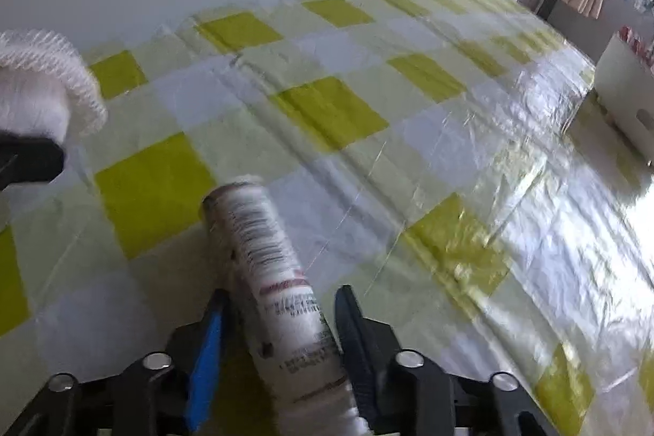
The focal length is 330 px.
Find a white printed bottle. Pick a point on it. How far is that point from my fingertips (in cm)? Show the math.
Where the fingertips would meet: at (283, 310), depth ≈ 12.9 cm
White printed bottle: at (272, 297), depth ≈ 9.4 cm
Ahead = object depth − fingertip depth = 9.4 − 12.9 = -3.5 cm
Right of the fingertips ≈ -0.3 cm
Down from the fingertips ≈ -1.4 cm
Total distance = √(ahead² + right² + down²) = √((-3.5)² + (-0.3)² + (-1.4)²) = 3.8 cm
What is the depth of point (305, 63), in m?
0.207
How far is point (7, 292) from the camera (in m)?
0.111
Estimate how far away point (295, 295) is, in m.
0.095
